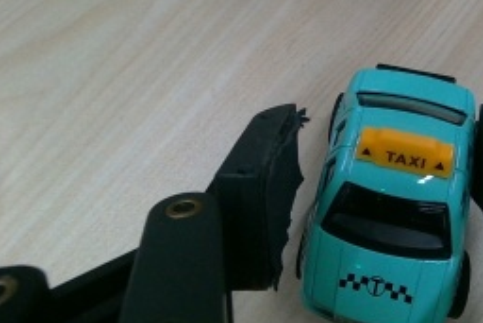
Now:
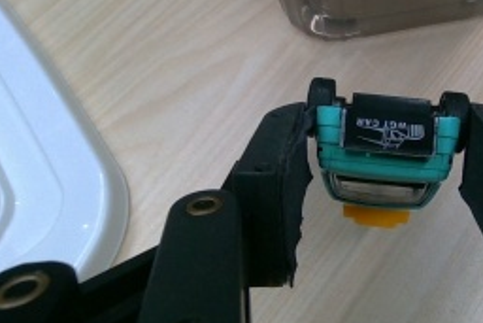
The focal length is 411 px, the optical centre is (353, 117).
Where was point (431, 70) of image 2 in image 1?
out of view
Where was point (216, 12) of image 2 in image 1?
out of view
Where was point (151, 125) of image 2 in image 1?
[32, 71]
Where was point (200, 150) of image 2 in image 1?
[96, 102]
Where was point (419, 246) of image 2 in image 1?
hidden
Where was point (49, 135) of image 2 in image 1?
out of view
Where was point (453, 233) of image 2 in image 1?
hidden
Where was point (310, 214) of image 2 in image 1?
hidden
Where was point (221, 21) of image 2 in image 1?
out of view
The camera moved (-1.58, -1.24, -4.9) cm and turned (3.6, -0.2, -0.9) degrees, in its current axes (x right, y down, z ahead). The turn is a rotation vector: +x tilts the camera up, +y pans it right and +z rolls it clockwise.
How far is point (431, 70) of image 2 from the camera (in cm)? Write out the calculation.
Match in image 1: out of view, so can't triangulate
Depth by eye ≈ 20.2 cm
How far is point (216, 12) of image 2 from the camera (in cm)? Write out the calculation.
Match in image 1: out of view, so can't triangulate
Depth by eye ≈ 22.1 cm
